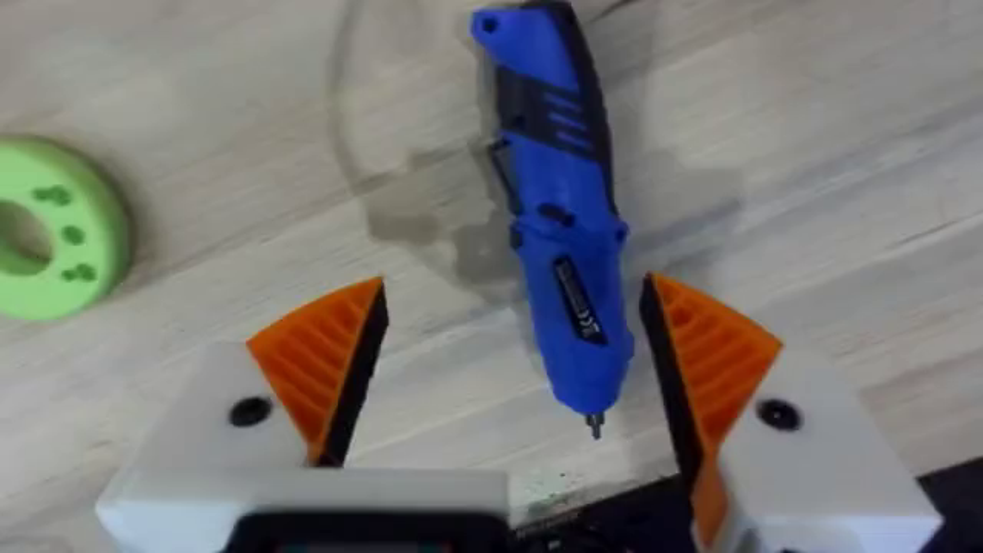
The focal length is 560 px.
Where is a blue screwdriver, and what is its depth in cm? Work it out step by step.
Pixel: (556, 231)
Edge pixels: (510, 228), (616, 209)
Size in the image = sqrt((616 - 510)^2 + (228 - 209)^2) = 108 px
Actual size: about 4.9 cm
Distance from the camera = focal length * actual size / size in the image = 560 * 4.9 / 108 = 25.4 cm
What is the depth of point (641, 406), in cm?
33.8
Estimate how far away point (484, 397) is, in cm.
33.2
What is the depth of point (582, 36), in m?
0.24
